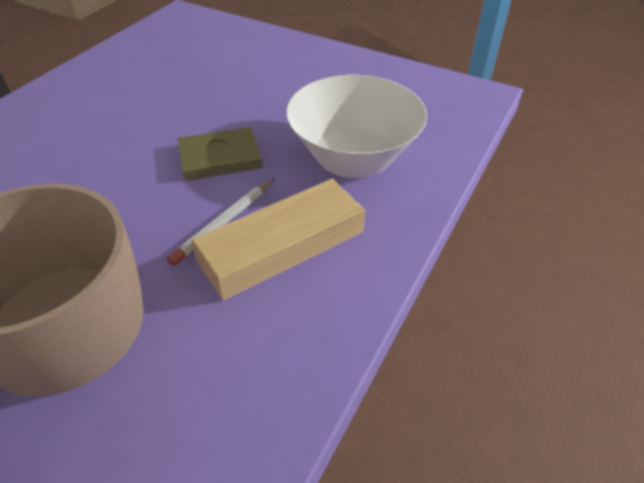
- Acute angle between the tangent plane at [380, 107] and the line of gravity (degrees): 29
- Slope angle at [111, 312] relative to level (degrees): 87
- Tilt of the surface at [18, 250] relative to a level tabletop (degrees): 84
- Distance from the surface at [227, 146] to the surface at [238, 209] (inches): 3.3
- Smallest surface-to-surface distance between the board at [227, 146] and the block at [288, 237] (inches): 2.9
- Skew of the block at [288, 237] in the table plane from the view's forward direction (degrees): 56
